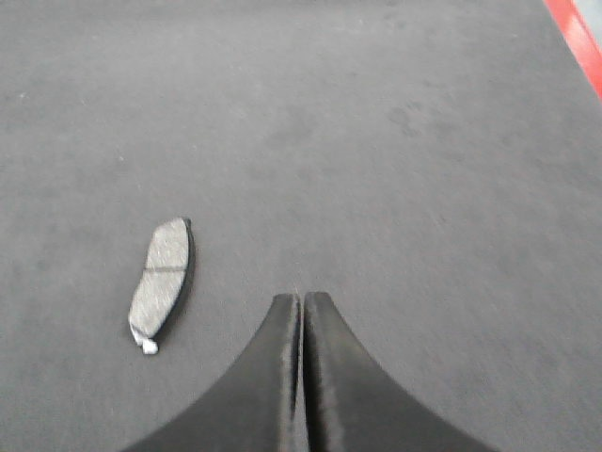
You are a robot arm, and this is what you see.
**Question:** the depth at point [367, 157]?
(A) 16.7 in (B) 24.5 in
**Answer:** (A)

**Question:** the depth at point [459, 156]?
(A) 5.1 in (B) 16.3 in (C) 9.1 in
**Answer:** (B)

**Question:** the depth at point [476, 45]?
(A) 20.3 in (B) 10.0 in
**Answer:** (A)

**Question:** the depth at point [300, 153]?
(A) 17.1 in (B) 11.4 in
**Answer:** (A)

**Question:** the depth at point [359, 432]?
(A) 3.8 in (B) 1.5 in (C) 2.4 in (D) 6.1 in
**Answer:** (C)

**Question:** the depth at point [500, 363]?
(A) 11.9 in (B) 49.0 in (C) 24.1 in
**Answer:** (A)

